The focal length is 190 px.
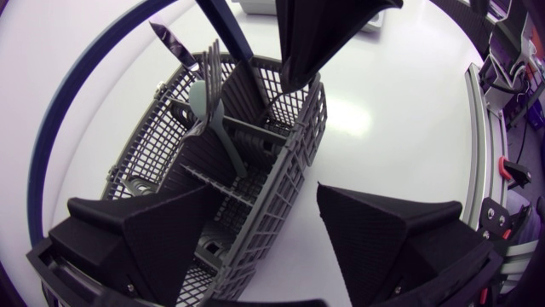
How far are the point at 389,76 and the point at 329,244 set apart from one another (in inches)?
10.57

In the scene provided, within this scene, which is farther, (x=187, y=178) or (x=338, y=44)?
(x=187, y=178)

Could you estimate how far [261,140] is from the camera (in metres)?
0.15

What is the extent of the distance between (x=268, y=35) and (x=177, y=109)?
277mm

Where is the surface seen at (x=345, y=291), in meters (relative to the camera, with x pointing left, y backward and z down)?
(-0.091, -0.154, 0.172)

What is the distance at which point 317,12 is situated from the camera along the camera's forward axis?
6.9 cm

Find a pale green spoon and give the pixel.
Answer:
(201,95)

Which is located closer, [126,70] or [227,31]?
[227,31]

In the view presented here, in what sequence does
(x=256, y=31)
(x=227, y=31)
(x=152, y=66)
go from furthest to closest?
(x=152, y=66) > (x=256, y=31) > (x=227, y=31)

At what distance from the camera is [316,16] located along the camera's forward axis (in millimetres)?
71

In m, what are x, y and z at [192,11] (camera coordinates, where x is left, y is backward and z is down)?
(0.264, -0.556, -0.464)

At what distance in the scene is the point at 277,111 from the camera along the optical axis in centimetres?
22.3

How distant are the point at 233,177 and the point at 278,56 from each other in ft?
0.76

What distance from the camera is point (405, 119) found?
0.22 m

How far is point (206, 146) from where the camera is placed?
0.532 ft

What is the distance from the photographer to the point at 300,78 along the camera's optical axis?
10.6 cm

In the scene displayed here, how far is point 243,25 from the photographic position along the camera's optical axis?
1.345ft

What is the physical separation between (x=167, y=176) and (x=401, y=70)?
366 mm
